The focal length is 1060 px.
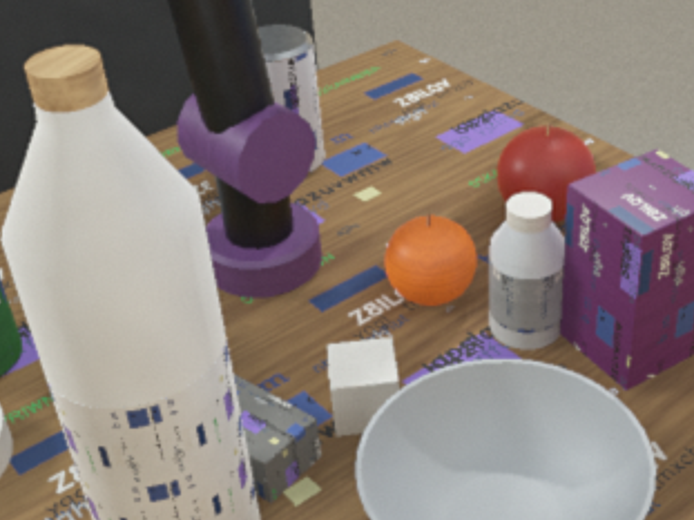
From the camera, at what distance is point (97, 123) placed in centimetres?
45.5

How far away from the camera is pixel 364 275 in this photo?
2.719 feet

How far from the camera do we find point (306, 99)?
0.909m

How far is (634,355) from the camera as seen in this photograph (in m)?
0.686

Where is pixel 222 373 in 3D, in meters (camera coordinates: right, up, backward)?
(-0.061, -0.057, -0.538)

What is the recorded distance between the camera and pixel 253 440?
0.649m

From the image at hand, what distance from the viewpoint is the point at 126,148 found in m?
0.464

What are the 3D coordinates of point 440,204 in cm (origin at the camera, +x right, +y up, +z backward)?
(8.1, 4.7, -90.0)

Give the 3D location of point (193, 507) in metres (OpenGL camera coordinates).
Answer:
(-0.078, -0.127, -0.557)

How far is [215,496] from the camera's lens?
564 mm

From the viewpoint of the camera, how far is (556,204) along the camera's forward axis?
0.826m

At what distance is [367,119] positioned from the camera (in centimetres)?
102.7

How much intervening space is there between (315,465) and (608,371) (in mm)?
208
